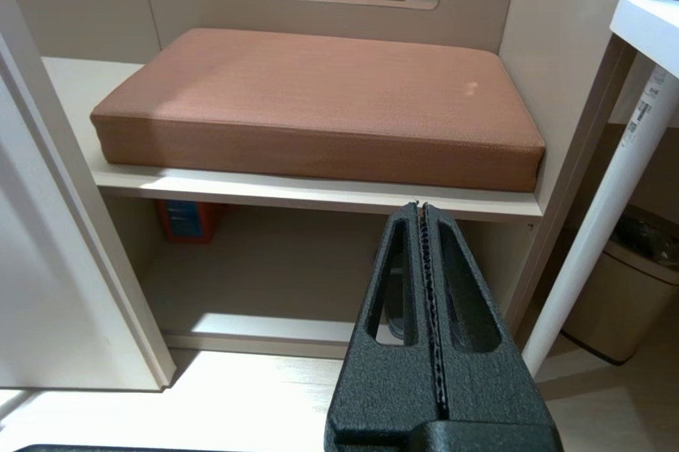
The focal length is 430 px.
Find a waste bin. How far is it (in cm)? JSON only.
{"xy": [652, 254], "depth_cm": 78.3}
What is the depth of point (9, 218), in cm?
56.0
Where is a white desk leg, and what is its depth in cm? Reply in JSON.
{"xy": [664, 87], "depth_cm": 43.8}
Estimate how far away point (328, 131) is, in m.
0.632
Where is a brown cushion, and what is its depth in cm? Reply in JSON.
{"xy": [250, 101], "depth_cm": 66.5}
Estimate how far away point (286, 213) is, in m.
1.149
